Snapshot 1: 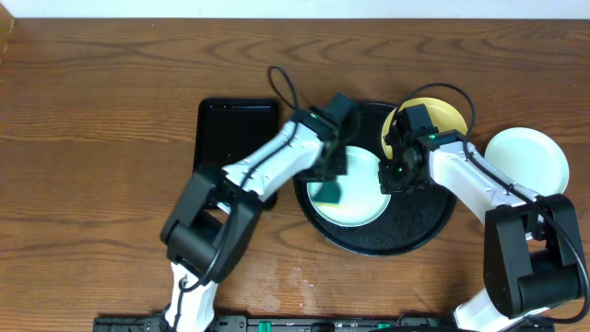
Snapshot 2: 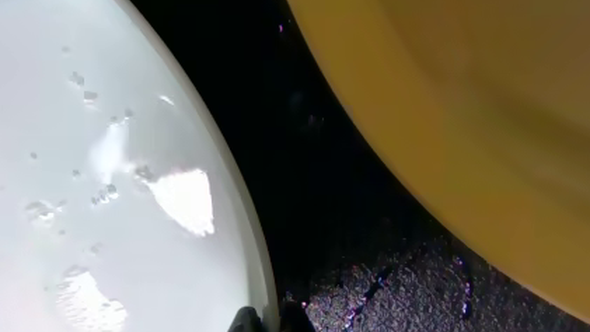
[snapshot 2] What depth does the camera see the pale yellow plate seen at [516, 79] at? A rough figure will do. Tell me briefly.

9 centimetres, roughly.

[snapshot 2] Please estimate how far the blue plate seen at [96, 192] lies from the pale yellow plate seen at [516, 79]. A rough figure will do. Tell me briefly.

About 9 centimetres.

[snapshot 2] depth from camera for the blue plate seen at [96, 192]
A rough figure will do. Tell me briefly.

9 centimetres from the camera.

